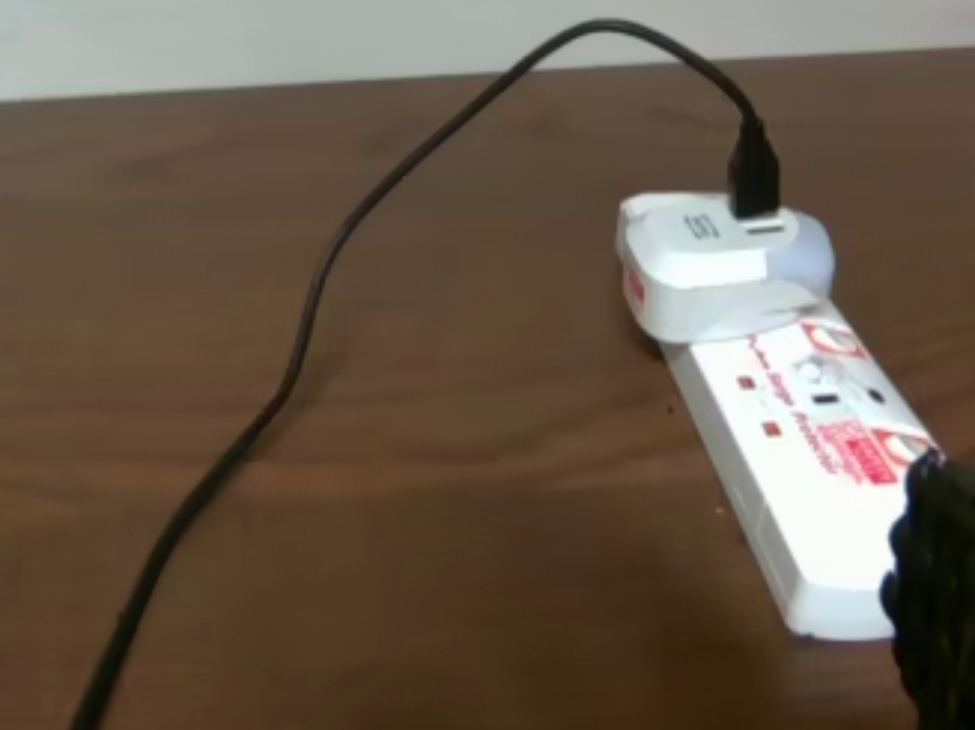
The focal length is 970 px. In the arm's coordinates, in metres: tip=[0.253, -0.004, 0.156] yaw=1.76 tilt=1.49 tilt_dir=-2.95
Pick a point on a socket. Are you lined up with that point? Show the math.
Socket: at (806, 442)
Going straight down, the gripper lands: below the picture
Error right in the picture ≈ 0.119 m
Error up in the picture ≈ 0.163 m
Picture right, in the arm's axes = (cos(yaw), sin(yaw)) = (cos(1.76), sin(1.76)) = (-0.188, 0.982)
Picture up, in the arm's axes = (-sin(yaw), cos(yaw)) = (-0.982, -0.188)
Move = error right × picture right + error up × picture up = 0.119 × (-0.188, 0.982) + 0.163 × (-0.982, -0.188) = (-0.182, 0.086) m
Target = tip + move = (0.253, -0.004) + (-0.182, 0.086) = (0.071, 0.082) m
Length of the move = √((-0.182)² + 0.086²) = 0.201 m
Lined up (within 0.02 m)? 0.201 ≥ 0.02, so no
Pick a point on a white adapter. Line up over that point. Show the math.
White adapter: at (717, 251)
Going straight down, the gripper lands: below the picture
Error right in the picture ≈ 0.103 m
Error up in the picture ≈ 0.220 m
Picture right, in the arm's axes = (cos(yaw), sin(yaw)) = (cos(1.76), sin(1.76)) = (-0.188, 0.982)
Picture up, in the arm's axes = (-sin(yaw), cos(yaw)) = (-0.982, -0.188)
Move = error right × picture right + error up × picture up = 0.103 × (-0.188, 0.982) + 0.220 × (-0.982, -0.188) = (-0.235, 0.060) m
Target = tip + move = (0.253, -0.004) + (-0.235, 0.060) = (0.018, 0.056) m
Length of the move = √((-0.235)² + 0.060²) = 0.243 m
Lined up before moving (within 0.02 m)? 0.243 ≥ 0.02, so no
